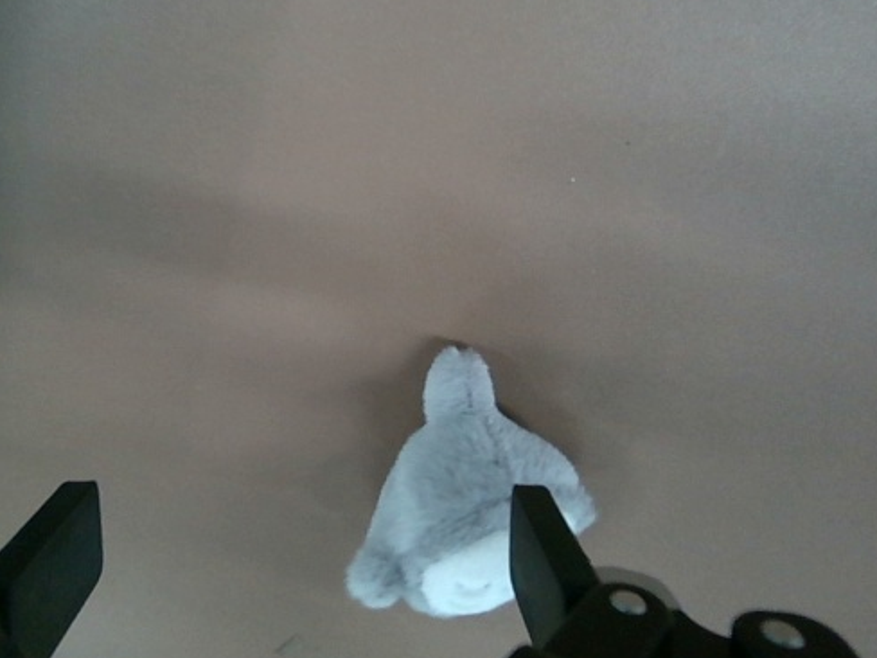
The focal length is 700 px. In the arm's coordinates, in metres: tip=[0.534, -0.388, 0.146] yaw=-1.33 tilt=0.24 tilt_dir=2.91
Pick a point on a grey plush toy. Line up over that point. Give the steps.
Grey plush toy: at (434, 551)
Going straight down, the gripper lands at: (363, 298)
Offset right in the image ≈ 0.032 m
Offset up in the image ≈ -0.080 m
Image right, in the arm's axes = (cos(yaw), sin(yaw)) = (cos(-1.33), sin(-1.33)) = (0.238, -0.971)
Image up, in the arm's axes = (-sin(yaw), cos(yaw)) = (0.971, 0.238)
Move = offset right * image right + offset up * image up = 0.032 * (0.238, -0.971) + (-0.080) * (0.971, 0.238) = (-0.070, -0.050) m
Goal = tip + move = (0.534, -0.388) + (-0.070, -0.050) = (0.464, -0.438) m
Length of the move = sqrt((-0.070)^2 + (-0.050)^2) = 0.086 m
Lined up before moving (within 0.02 m)? 0.086 >= 0.02, so no
